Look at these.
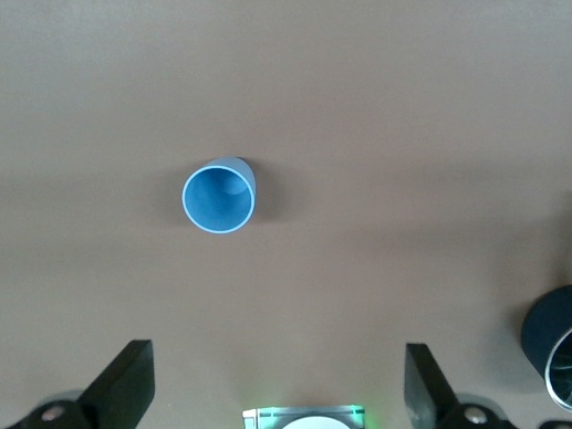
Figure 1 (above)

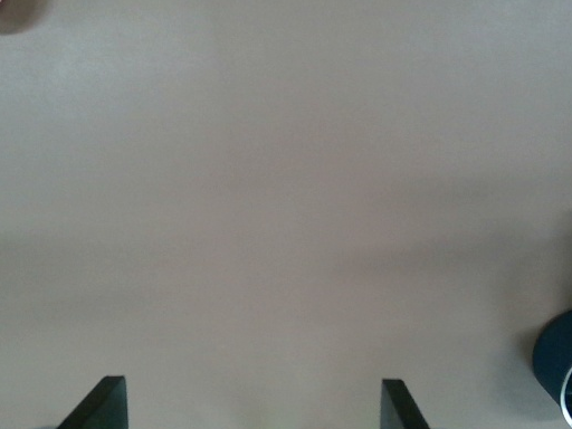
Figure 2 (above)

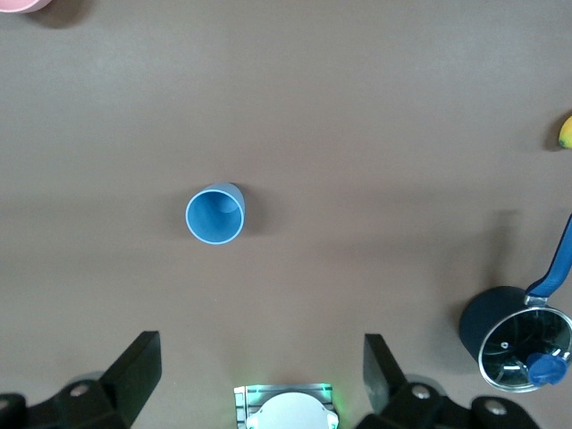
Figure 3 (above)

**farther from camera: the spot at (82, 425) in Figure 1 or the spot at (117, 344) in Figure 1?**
The spot at (117, 344) in Figure 1.

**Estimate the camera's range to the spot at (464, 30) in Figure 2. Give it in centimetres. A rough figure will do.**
52 cm.

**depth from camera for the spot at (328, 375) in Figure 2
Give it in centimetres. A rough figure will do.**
64 cm.

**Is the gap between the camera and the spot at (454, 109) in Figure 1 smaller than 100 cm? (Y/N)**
Y.

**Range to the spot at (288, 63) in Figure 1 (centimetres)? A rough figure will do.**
52 cm.

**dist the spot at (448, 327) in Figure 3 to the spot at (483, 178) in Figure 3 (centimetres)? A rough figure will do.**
29 cm.

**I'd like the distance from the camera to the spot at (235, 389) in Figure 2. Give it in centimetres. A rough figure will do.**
65 cm.

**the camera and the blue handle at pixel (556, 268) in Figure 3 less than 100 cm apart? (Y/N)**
Y.

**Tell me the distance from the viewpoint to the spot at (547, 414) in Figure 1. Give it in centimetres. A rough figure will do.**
71 cm.

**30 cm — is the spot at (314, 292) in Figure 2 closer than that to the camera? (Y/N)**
N.

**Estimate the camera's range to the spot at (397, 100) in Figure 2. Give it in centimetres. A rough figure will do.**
54 cm.

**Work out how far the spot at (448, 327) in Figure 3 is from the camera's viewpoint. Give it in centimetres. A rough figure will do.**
66 cm.

